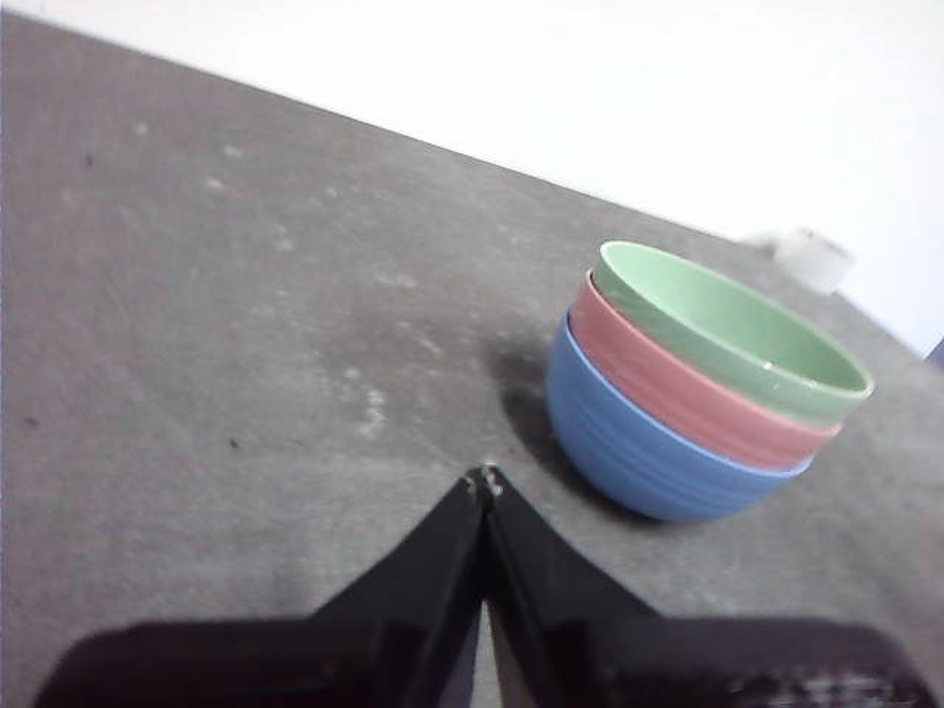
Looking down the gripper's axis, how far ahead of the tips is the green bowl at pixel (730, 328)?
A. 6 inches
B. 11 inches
B
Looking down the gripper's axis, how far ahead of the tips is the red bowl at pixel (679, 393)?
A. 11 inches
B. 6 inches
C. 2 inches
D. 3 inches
B
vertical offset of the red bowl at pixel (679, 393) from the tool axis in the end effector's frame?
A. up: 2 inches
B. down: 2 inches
B
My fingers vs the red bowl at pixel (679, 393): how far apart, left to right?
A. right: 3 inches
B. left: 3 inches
A
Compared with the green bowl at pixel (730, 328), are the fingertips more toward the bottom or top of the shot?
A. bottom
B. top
A
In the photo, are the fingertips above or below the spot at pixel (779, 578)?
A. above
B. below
A
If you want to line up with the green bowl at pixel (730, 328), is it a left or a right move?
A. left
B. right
B
